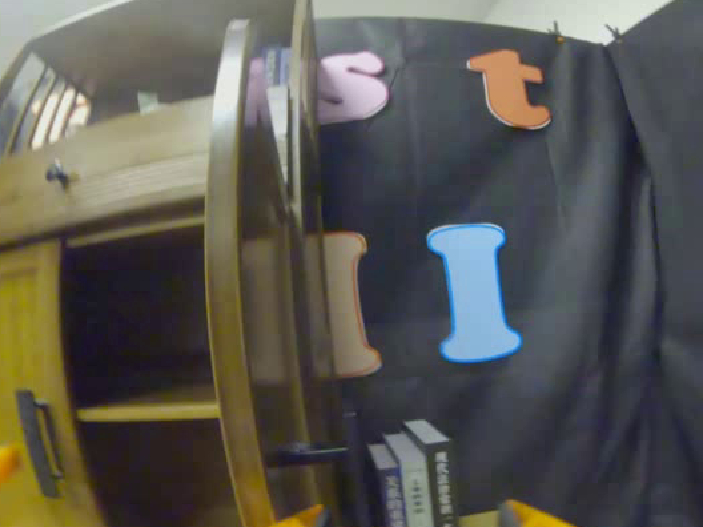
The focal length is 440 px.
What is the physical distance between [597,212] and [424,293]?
34.0cm

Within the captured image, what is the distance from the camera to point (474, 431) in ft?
2.001

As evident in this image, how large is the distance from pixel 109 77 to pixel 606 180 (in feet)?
3.001

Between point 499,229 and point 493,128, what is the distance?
213 mm

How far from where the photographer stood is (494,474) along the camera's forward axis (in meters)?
0.584

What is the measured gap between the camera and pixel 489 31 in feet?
2.413

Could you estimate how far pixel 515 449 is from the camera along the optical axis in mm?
585

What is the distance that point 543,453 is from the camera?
0.578m

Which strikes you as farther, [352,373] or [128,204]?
[352,373]

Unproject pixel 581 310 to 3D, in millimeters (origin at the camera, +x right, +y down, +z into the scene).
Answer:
(366, 76, 605)

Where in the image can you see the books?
[418, 497]

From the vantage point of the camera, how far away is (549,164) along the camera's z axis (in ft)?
2.228

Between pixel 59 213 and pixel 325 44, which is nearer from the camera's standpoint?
pixel 59 213

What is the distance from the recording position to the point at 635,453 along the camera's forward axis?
0.552 metres

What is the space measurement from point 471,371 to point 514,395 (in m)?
0.084

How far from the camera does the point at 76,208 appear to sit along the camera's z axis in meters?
0.330

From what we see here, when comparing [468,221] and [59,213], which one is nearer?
[59,213]

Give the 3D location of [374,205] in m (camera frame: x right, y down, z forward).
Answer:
(0.035, -0.106, 0.676)
